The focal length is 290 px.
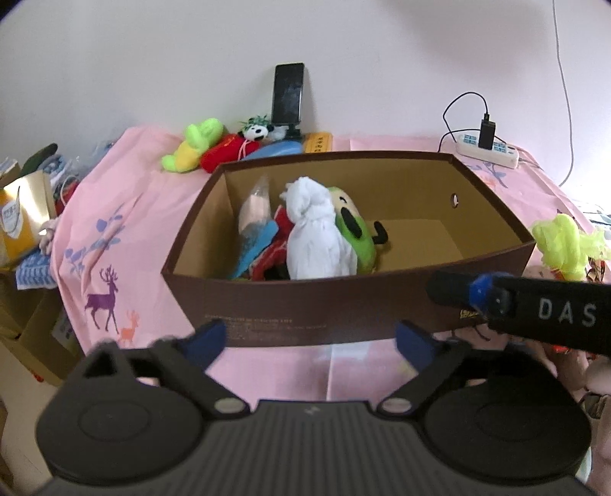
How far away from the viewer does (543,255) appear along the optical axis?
0.246 m

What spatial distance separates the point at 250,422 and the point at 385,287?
0.159 meters

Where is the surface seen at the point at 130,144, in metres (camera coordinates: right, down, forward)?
(-0.510, -0.306, 0.626)

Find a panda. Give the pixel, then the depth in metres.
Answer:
(258, 132), 0.621 metres

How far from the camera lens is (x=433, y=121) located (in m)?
0.659

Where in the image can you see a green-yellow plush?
(194, 147)

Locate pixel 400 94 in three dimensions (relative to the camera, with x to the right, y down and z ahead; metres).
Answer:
(0.220, -0.409, 0.623)

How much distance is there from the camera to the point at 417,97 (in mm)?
621

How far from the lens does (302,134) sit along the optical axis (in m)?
0.714

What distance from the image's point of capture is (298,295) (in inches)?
7.87

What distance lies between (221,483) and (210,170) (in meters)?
0.651

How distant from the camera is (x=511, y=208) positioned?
429 millimetres

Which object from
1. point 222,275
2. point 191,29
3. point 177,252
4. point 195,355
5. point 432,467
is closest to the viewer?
point 432,467

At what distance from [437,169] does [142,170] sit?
667mm

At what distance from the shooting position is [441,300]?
0.466 feet

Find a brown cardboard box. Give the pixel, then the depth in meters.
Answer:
(305, 309), 0.215 meters

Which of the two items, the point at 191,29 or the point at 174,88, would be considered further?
the point at 174,88

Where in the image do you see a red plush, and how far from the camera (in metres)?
(229, 152), 0.601 metres

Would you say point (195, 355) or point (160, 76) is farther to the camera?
point (160, 76)

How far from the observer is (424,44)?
0.521 metres

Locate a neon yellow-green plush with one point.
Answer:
(561, 243)

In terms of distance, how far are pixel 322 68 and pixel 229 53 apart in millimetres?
246

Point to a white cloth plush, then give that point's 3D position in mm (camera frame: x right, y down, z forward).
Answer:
(316, 236), at (2, -16, 258)
